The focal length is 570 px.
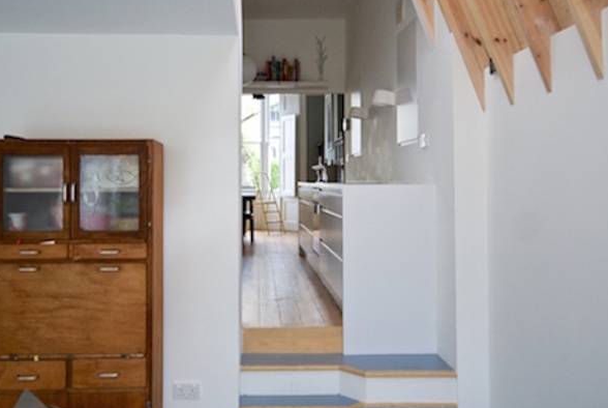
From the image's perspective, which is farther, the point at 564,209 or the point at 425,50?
the point at 425,50

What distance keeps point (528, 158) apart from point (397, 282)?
4.57 ft

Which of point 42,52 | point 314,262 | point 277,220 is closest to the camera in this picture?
point 42,52

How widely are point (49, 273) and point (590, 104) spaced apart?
9.01ft

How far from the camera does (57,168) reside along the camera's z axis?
2.98 m

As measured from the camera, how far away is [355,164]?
692cm

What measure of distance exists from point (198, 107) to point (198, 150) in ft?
0.88

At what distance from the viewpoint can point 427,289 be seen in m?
4.08

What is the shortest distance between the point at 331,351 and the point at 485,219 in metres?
1.41

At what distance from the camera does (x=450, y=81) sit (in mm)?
3651

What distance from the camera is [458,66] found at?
3.62 metres

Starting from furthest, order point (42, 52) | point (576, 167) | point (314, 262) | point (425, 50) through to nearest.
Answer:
point (314, 262) > point (425, 50) > point (42, 52) > point (576, 167)

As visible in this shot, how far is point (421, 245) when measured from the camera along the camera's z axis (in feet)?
13.3

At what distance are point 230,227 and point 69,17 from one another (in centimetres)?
152

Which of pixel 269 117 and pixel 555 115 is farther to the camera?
pixel 269 117

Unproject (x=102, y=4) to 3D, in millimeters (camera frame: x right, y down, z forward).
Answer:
(-1021, -1011, 2772)

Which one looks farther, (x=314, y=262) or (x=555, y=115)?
(x=314, y=262)

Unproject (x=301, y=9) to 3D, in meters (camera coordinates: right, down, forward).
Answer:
(-0.04, -2.34, 6.72)

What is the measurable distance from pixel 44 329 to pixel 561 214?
2659 millimetres

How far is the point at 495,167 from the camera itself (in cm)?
346

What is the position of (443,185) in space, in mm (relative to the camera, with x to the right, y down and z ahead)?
(916, -127, 3833)

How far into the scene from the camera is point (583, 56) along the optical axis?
252 centimetres

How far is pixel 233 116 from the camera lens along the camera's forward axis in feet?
11.4
